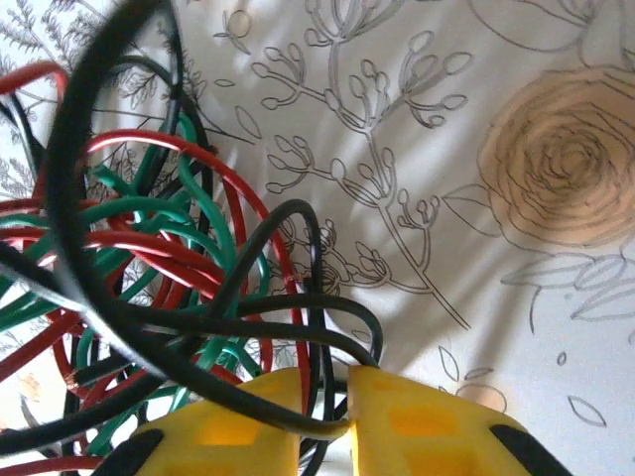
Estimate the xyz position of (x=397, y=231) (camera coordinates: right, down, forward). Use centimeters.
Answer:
(2.0, -0.2, 10.1)

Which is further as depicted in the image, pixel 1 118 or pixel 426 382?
pixel 1 118

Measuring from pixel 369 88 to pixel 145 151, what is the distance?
0.076m

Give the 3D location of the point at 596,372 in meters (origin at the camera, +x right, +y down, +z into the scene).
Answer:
(0.066, 0.032, 0.091)

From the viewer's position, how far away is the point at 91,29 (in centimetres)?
12.0

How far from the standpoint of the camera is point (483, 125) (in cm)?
8.8

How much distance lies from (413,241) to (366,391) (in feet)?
0.134

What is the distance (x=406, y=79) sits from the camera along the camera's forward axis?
0.092m

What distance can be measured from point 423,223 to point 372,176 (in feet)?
0.058

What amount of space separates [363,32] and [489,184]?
0.047 meters

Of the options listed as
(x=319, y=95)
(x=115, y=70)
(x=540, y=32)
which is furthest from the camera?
(x=115, y=70)

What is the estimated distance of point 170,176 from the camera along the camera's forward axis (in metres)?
0.123

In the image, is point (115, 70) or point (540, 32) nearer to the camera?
point (540, 32)

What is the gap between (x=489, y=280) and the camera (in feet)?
0.313

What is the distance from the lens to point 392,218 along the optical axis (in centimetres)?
10.1

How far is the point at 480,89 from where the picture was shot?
0.087 metres

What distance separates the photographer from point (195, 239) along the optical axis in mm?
105

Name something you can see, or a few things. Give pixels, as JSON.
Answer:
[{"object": "black cable", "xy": [299, 328]}]
